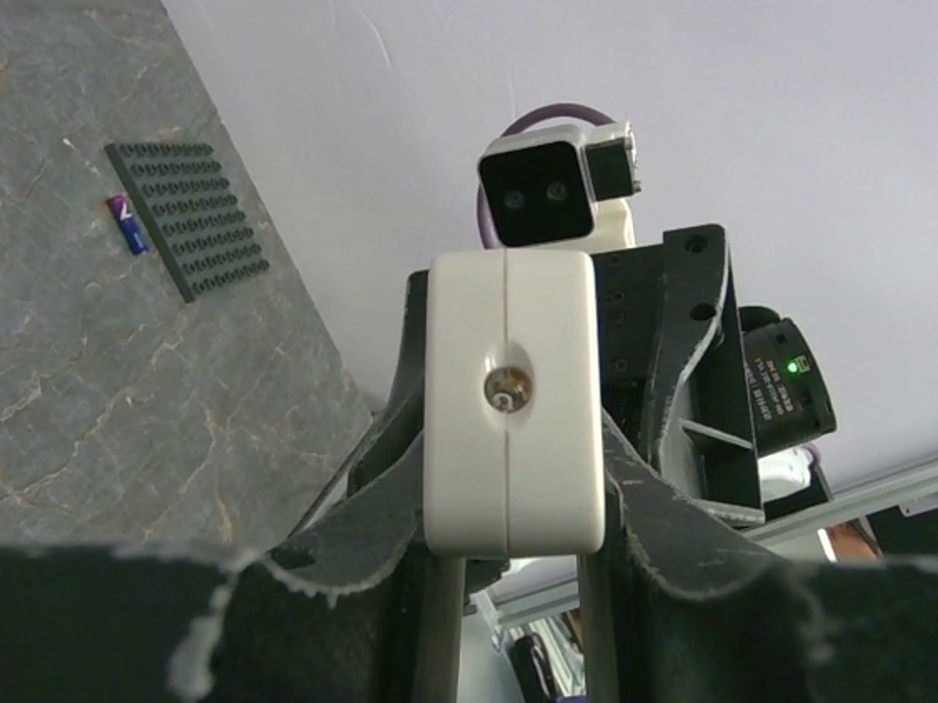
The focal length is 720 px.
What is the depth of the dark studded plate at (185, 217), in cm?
56.9
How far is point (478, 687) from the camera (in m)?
0.76
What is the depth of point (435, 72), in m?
0.74
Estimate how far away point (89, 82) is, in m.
0.53
